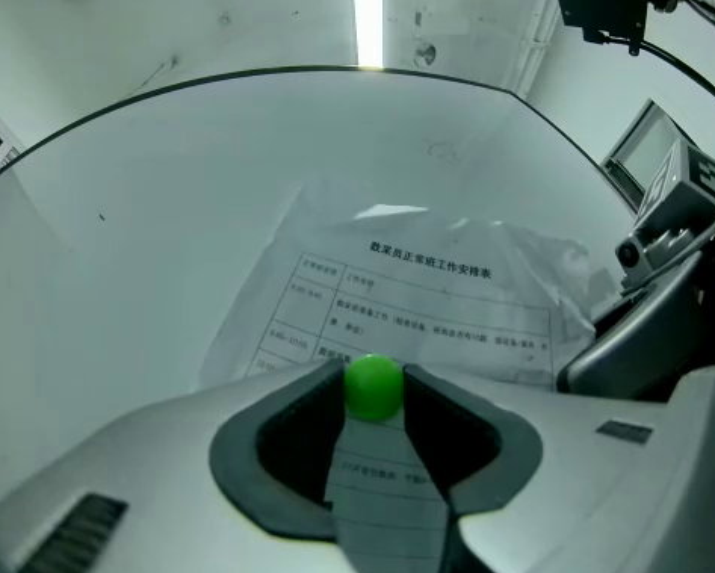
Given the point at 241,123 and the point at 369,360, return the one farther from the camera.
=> the point at 241,123
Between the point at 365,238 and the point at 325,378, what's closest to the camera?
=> the point at 325,378
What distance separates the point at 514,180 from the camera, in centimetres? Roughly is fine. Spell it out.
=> twenty centimetres
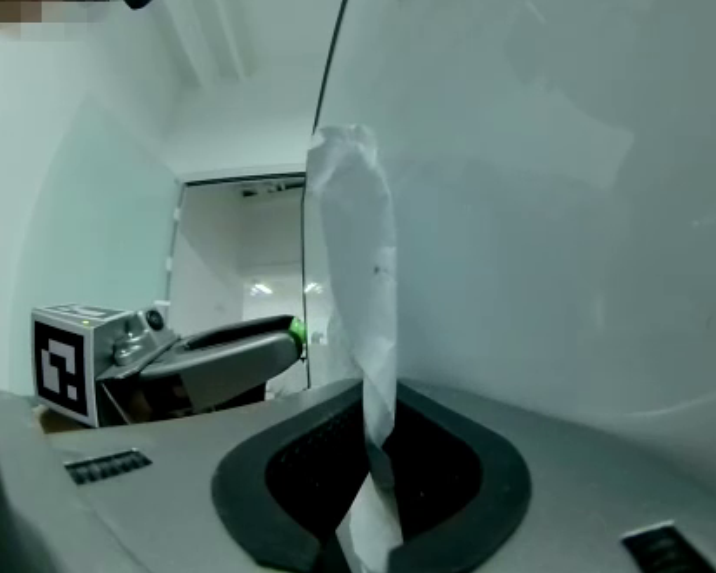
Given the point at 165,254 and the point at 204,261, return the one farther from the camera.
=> the point at 204,261
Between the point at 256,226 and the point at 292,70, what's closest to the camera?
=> the point at 292,70
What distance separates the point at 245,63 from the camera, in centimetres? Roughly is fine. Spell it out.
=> one hundred seventy centimetres
